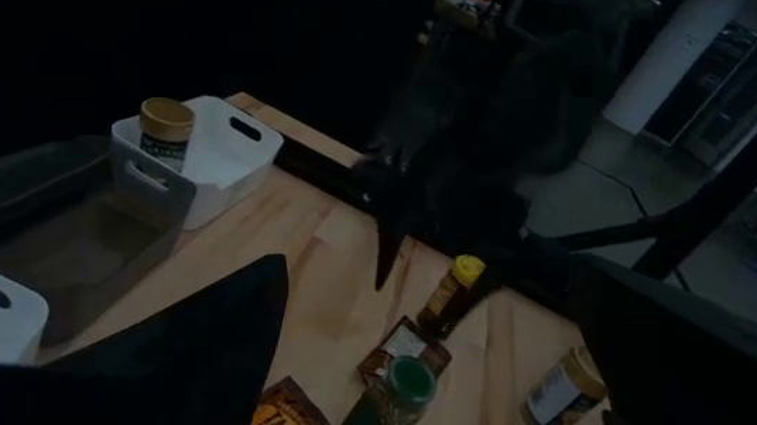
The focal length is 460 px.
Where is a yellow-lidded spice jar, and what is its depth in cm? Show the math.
Pixel: (446, 308)
Endpoints: (438, 286), (468, 305)
Apparent size = √((468 − 438)² + (305 − 286)²) = 36 px
True size ≈ 4.2 cm
Distance = focal length × true size ÷ apparent size = 460 × 4.2 ÷ 36 = 53.7 cm
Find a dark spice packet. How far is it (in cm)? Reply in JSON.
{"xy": [408, 342], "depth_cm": 54.9}
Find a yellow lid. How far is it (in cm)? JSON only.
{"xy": [468, 266], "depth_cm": 54.5}
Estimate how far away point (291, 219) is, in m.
0.66
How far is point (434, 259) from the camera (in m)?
0.73
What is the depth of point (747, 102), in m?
5.01
